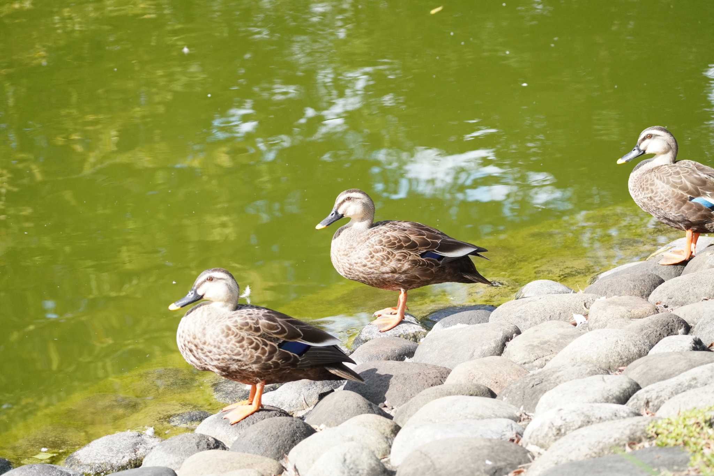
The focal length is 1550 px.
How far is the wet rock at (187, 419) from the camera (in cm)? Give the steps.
Edge pixels: (168, 422), (211, 413)
Actual size ≈ 31.4 cm
Size in pixels = √((211 − 168)² + (422 − 413)²) = 44 px
Distance from the camera = focal length × actual size / size in pixels = 1550 × 31.4 / 44 = 1106.1 cm
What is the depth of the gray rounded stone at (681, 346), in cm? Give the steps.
Edge pixels: (648, 353), (707, 348)
Actual size ≈ 32.9 cm
Size in pixels = √((707 − 648)² + (353 − 348)²) = 59 px
Distance from the camera = focal length × actual size / size in pixels = 1550 × 32.9 / 59 = 864.3 cm
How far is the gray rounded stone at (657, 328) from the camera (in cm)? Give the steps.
Edge pixels: (624, 328), (689, 329)
Actual size ≈ 38.8 cm
Size in pixels = √((689 − 624)² + (329 − 328)²) = 65 px
Distance from the camera = focal length × actual size / size in pixels = 1550 × 38.8 / 65 = 925.2 cm
